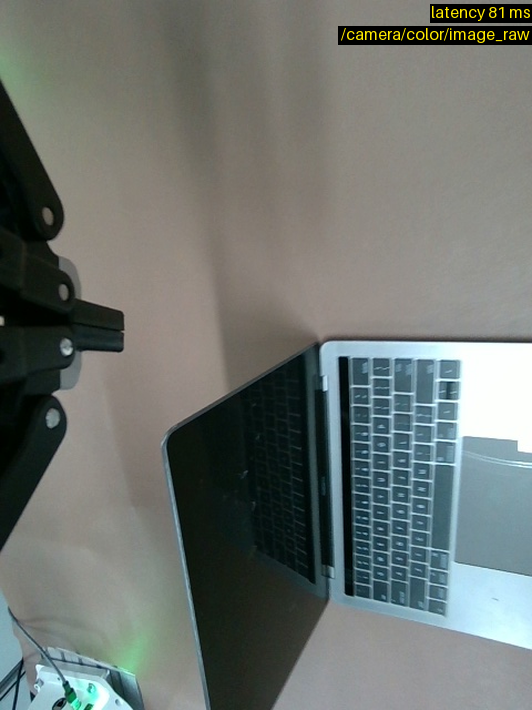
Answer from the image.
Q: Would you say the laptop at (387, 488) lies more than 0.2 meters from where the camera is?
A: Yes
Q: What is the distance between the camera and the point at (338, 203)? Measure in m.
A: 0.357 meters
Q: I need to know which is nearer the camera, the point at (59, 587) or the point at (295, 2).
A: The point at (295, 2)
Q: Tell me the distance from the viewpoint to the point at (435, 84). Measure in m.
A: 0.309 meters
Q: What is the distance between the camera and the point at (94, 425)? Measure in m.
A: 0.539 meters
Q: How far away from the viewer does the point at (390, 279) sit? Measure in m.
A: 0.360 meters
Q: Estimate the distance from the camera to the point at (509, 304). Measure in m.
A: 0.333 meters
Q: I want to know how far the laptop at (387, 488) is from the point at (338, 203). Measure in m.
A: 0.266 meters
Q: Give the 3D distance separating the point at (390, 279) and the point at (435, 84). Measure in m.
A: 0.143 meters
